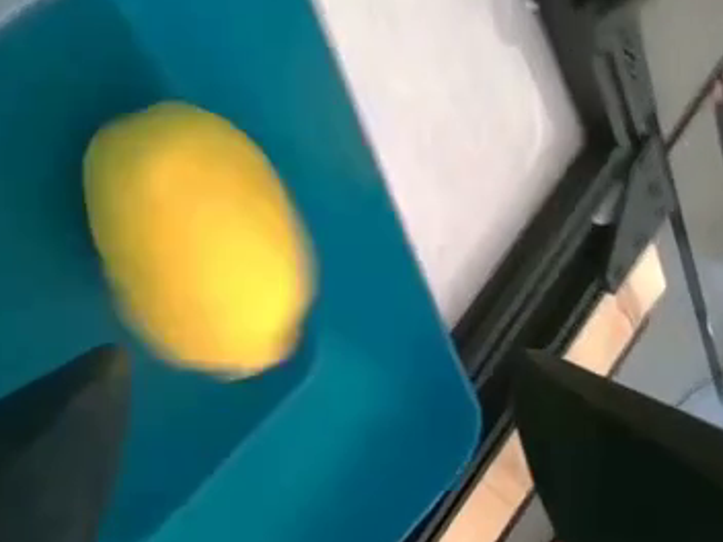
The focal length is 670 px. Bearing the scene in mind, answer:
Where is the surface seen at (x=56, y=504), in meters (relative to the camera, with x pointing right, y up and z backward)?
(-0.035, -0.027, -0.072)

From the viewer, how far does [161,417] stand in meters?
0.212

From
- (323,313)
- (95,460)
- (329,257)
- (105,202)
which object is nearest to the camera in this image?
(95,460)

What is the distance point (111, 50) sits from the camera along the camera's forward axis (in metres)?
0.162

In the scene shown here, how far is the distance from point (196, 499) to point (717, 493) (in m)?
0.196

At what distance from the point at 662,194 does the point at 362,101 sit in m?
0.207

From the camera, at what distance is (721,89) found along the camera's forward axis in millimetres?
2453

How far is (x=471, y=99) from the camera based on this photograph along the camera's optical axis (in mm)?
262

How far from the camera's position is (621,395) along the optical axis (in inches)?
3.68

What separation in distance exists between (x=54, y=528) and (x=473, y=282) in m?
0.251

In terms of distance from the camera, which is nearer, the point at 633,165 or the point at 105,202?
the point at 105,202

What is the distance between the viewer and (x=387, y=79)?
0.751ft

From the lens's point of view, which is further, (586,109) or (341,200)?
(586,109)

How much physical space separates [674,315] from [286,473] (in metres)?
2.991

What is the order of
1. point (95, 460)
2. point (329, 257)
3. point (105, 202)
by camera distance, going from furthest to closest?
point (329, 257)
point (105, 202)
point (95, 460)

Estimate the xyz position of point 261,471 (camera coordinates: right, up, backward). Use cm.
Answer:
(-3.6, -7.0, -23.3)

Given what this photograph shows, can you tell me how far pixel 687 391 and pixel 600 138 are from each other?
11.191 ft

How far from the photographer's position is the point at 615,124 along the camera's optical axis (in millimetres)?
313

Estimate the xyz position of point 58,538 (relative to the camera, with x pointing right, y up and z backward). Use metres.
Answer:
(-0.035, -0.031, -0.074)

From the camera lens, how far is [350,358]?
237 mm

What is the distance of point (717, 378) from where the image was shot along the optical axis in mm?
3572

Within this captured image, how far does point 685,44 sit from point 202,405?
2318mm

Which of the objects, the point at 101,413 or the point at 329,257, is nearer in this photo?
the point at 101,413
